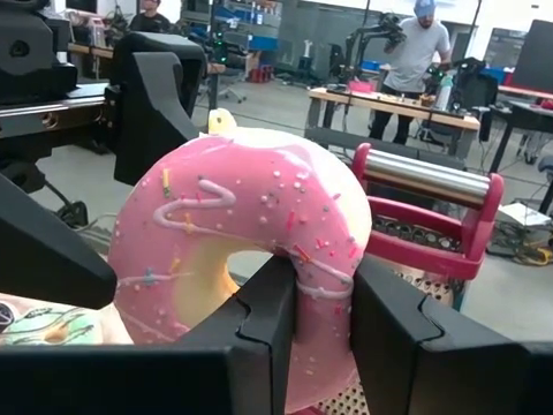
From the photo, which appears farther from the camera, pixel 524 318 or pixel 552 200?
pixel 552 200

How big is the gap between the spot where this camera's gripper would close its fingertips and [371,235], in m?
0.175

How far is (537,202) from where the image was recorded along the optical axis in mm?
3405

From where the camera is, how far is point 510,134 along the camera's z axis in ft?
10.019

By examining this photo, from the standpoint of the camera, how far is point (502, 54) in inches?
152.87

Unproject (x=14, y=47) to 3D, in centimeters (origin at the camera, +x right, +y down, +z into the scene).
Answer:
(-9.5, -5.8, 13.8)

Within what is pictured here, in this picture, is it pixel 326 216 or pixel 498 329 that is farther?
pixel 498 329

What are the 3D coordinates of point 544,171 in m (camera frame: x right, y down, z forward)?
(2.961, -0.401, 3.993)

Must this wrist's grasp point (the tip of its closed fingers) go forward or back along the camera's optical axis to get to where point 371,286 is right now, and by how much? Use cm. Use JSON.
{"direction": "back", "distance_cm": 3.0}

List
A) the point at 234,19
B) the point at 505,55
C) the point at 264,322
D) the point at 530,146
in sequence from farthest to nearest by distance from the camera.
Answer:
1. the point at 234,19
2. the point at 530,146
3. the point at 505,55
4. the point at 264,322

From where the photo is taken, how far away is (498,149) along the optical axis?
3.089 meters

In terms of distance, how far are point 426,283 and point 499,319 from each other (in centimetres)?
221.0

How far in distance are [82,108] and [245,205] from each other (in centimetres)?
10.5

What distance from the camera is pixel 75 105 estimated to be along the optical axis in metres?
0.155

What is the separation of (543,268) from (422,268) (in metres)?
3.092

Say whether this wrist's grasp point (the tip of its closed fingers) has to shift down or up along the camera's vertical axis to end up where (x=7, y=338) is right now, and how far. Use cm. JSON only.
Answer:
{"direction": "down", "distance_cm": 10.3}

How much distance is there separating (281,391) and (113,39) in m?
3.825

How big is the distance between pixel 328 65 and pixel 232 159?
5.308 m

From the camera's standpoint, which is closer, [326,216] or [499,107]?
[326,216]

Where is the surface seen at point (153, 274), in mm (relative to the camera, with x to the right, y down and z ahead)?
(-33, 18, 103)

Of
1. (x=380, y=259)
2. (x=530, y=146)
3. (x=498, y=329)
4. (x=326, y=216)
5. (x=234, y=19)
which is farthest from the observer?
(x=234, y=19)

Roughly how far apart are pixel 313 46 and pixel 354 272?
538.4 cm

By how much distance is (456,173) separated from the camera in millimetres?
272

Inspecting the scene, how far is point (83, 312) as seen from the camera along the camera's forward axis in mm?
398

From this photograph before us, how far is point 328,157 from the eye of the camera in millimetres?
97

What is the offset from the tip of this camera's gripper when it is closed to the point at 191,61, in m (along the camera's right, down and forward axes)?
(-0.058, -0.092, 0.083)

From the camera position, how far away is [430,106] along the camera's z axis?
295.4 centimetres
